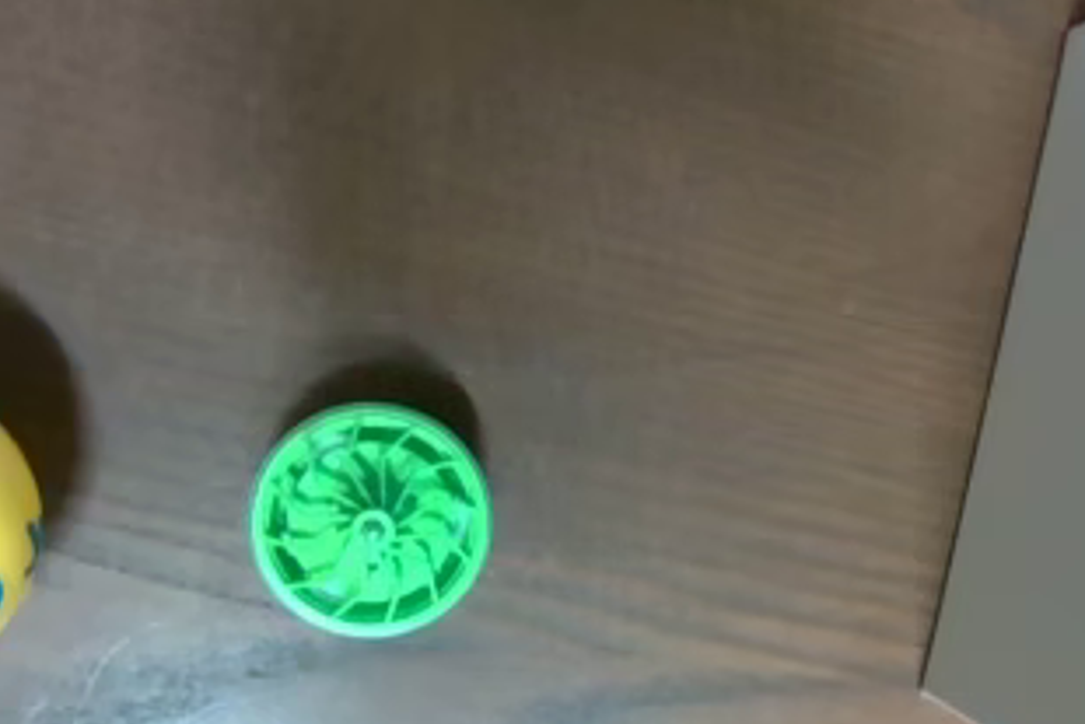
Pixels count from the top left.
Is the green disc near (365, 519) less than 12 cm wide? Yes
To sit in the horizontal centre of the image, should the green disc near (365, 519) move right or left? Right
